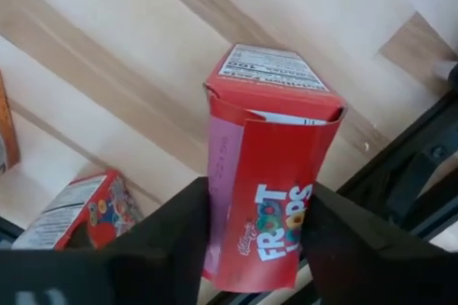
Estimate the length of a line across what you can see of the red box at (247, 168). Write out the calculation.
Physical size: about 3.2 cm
Edge pixels: (207, 168), (319, 169)
Size in pixels = sqrt((319 - 207)^2 + (169 - 168)^2) = 112 px
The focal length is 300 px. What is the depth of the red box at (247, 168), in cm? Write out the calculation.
Distance = focal length * physical size / size in pixels = 300 * 3.2 / 112 = 8.6 cm
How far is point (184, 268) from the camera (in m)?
0.07
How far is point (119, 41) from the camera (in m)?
0.20
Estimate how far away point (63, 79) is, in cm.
20.8
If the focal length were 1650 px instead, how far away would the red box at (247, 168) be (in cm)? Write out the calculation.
Distance = focal length * physical size / size in pixels = 1650 * 3.2 / 112 = 47.1 cm
